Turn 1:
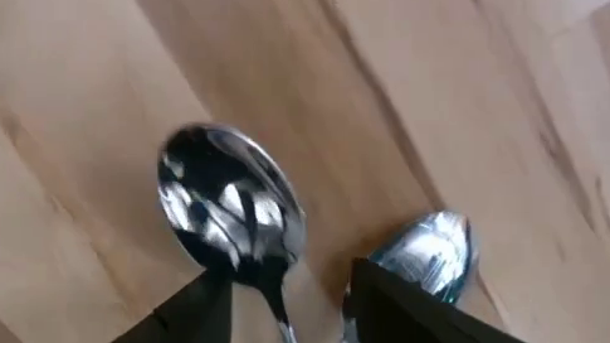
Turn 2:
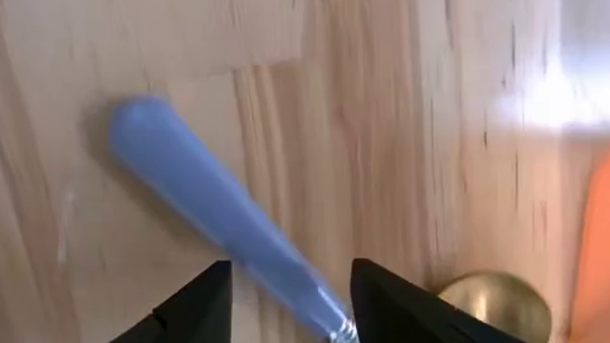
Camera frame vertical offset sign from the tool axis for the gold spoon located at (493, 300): down
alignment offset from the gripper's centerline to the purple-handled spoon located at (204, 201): 2.5 cm to the left, then 1.8 cm up
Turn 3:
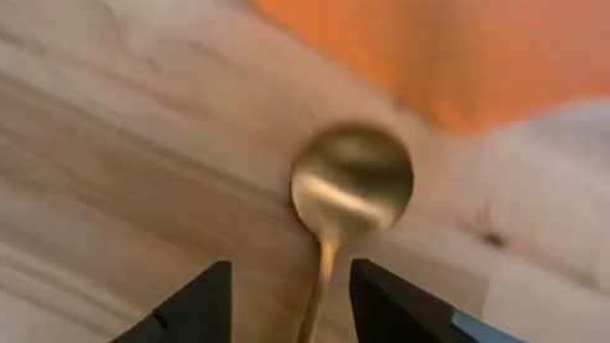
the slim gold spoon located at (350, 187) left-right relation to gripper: right
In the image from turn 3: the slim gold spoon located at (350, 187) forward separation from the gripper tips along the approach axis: 4.2 cm
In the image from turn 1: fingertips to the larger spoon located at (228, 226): 2.3 cm
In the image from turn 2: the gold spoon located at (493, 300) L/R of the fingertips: right
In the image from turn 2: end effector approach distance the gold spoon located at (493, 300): 3.1 cm
